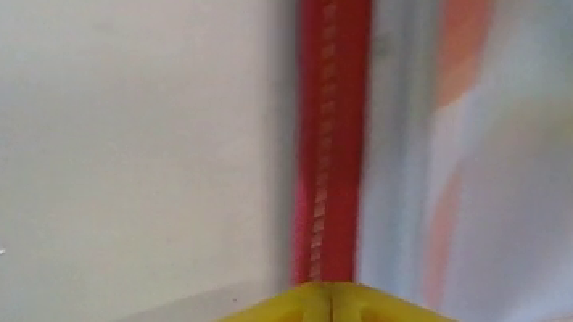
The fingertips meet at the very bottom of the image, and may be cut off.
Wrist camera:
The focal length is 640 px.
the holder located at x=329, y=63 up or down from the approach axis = up
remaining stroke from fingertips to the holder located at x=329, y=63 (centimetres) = 1.9
